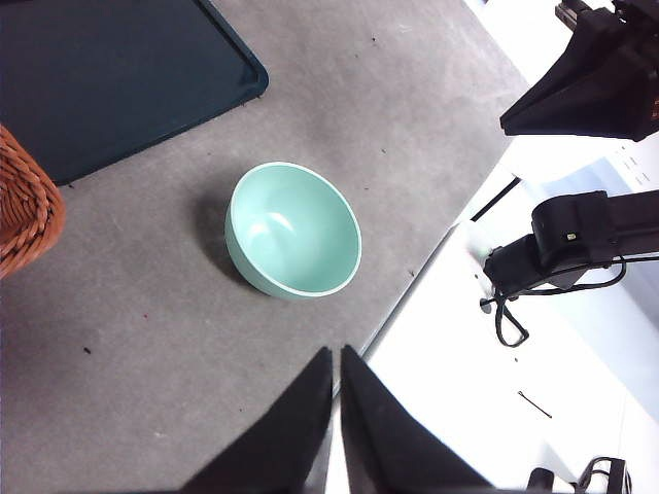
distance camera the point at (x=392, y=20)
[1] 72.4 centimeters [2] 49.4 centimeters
1
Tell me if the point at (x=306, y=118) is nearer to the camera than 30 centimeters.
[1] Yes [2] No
2
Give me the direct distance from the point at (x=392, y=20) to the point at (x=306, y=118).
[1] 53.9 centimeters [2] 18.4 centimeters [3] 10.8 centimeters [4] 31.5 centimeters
4
